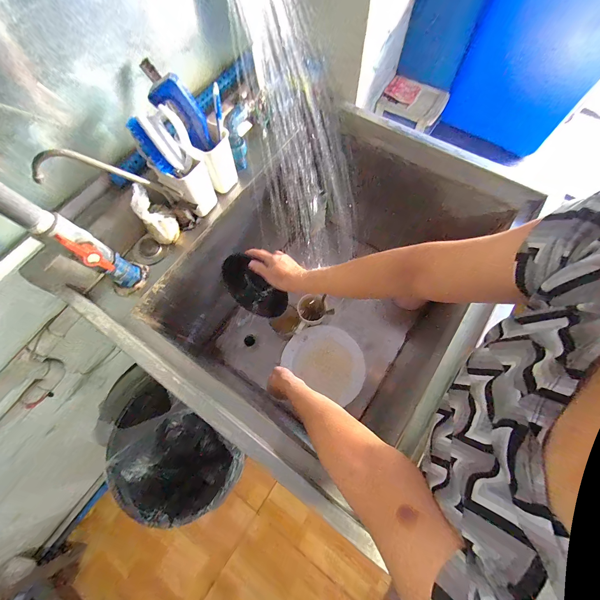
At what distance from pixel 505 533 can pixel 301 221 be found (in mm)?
914

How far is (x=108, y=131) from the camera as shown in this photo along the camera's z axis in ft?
1.628

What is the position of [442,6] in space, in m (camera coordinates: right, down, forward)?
(0.461, -0.950, 0.890)

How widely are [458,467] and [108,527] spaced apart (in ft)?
5.571

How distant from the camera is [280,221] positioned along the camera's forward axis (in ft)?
3.191

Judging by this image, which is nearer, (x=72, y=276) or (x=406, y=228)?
(x=72, y=276)

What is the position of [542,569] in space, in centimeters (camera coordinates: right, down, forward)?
(13.7, 15.2, 15.5)

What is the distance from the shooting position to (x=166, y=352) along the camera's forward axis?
1.637ft

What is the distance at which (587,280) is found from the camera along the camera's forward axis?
8.22 inches

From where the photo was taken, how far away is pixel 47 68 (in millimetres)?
393

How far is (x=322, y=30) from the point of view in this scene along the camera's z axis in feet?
1.863

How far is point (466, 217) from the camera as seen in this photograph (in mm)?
681

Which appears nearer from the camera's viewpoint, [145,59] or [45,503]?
[145,59]

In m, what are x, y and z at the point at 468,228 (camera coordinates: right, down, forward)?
(0.433, -0.183, 0.707)

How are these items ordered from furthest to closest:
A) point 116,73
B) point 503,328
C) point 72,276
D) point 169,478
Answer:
point 169,478
point 72,276
point 116,73
point 503,328

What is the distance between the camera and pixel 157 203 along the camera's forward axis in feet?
1.809

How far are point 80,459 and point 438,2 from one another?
7.444 ft

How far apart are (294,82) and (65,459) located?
5.541 ft

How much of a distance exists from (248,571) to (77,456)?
3.006 feet

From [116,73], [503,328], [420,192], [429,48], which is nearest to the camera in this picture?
[503,328]

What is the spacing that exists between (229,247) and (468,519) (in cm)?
78.5

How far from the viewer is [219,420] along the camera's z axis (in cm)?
41.9

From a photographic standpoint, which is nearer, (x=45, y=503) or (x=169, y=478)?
(x=169, y=478)
